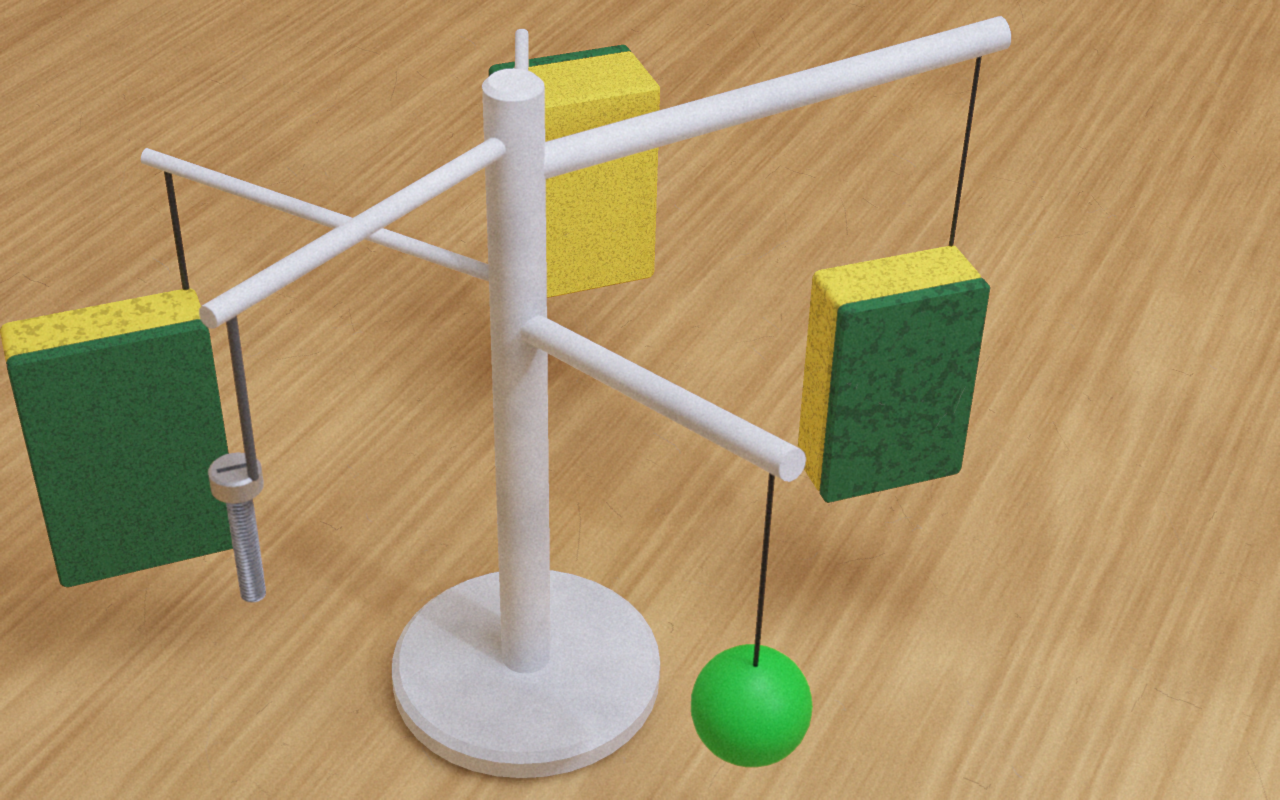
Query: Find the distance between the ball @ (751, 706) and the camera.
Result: 0.580 meters
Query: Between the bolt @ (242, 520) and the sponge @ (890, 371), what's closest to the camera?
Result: The bolt
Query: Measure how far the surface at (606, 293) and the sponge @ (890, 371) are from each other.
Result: 0.308 meters
